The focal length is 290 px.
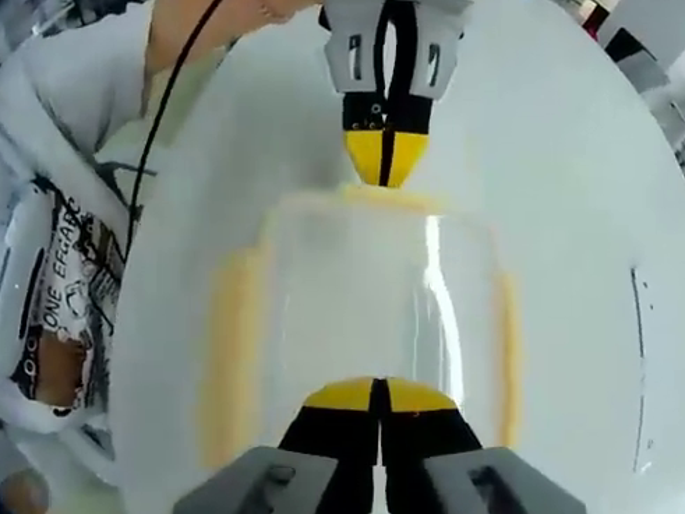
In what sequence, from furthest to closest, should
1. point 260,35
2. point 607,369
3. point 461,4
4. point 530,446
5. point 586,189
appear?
point 260,35 > point 586,189 > point 607,369 > point 530,446 > point 461,4

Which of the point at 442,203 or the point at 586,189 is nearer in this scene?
the point at 442,203

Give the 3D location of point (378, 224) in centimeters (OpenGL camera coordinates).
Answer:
(2.9, 2.6, -23.6)

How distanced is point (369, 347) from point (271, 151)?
18.7 cm

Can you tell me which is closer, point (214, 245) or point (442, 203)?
point (214, 245)

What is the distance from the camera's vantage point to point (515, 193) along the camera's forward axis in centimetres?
26.2

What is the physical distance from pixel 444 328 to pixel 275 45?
0.40 m

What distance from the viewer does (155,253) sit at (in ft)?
0.70

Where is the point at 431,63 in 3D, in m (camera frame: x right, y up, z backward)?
(0.046, 0.107, -0.131)

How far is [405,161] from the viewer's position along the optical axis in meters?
0.16

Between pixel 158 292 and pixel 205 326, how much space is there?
0.05 m

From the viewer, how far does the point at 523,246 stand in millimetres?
241

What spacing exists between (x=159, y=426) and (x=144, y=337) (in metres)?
0.07

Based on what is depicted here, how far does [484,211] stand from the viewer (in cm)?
24.9

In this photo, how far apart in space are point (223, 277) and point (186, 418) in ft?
0.37

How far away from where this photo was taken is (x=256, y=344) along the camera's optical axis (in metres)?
0.20

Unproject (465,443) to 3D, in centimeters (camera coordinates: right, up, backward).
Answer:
(3.1, -5.1, -6.3)

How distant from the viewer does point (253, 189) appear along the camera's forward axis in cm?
23.8

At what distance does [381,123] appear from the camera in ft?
0.49

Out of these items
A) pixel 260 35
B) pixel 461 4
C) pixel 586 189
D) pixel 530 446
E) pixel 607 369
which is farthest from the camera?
pixel 260 35

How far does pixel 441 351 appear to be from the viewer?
0.20 m

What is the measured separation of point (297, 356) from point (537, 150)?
352 mm
